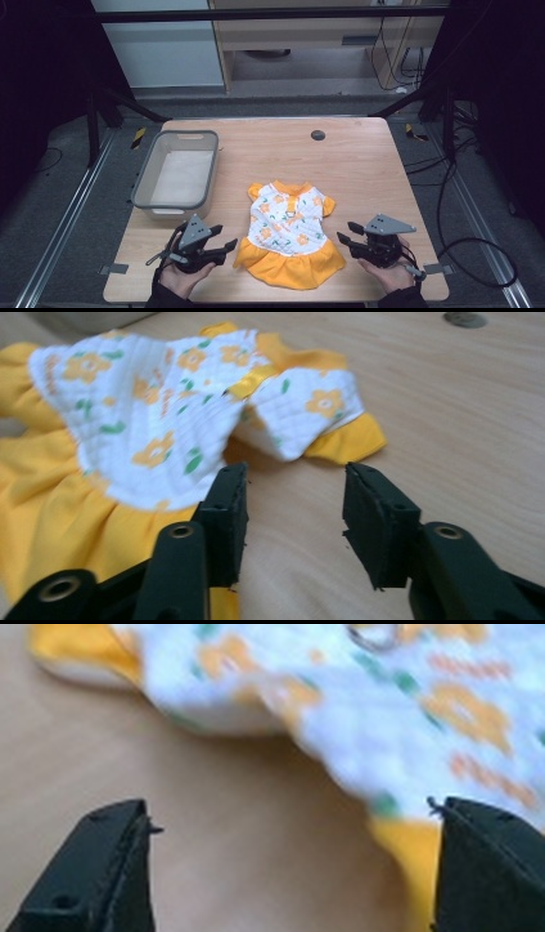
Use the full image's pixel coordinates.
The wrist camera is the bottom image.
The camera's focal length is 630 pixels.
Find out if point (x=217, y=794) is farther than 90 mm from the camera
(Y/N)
Y.
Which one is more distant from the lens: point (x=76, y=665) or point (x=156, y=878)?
Point (x=76, y=665).
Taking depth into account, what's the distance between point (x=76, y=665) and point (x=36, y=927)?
199 mm.
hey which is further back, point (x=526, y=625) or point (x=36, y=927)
Point (x=526, y=625).
